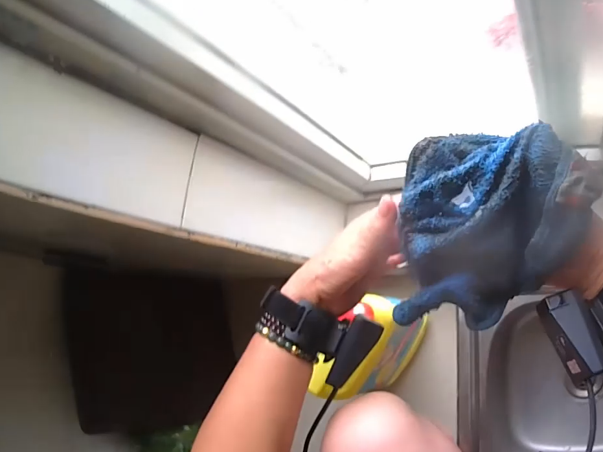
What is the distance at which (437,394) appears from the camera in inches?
22.76

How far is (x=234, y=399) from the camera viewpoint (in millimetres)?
297

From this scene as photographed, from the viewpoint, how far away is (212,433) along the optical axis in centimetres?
28.3

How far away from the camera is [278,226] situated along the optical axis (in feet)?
1.76

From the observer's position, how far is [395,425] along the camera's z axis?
30.5 centimetres

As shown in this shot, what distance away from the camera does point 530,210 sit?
0.814 feet

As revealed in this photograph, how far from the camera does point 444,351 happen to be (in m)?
0.59

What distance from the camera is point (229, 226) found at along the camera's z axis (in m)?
0.49
